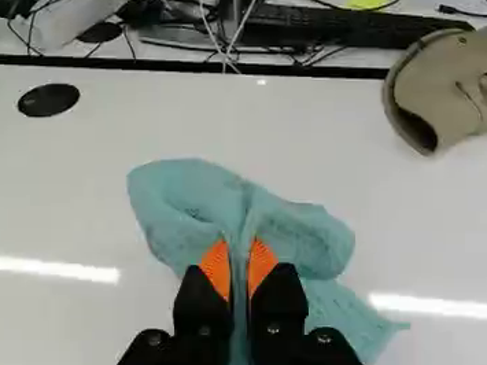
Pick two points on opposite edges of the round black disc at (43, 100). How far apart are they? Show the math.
Physical size ≈ 9.1 cm
Opposite edges: (17, 103), (79, 96)
Size in pixels = √((79 - 17)² + (103 - 96)²) = 62 px
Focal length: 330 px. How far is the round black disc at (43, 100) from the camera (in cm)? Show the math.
Depth = focal length × physical size / size in pixels = 330 × 9.1 / 62 = 48.4 cm
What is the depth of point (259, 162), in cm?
41.2
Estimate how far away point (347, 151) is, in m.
0.42
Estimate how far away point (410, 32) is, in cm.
58.4
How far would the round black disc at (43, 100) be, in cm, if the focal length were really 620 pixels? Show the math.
Depth = focal length × physical size / size in pixels = 620 × 9.1 / 62 = 91.0 cm
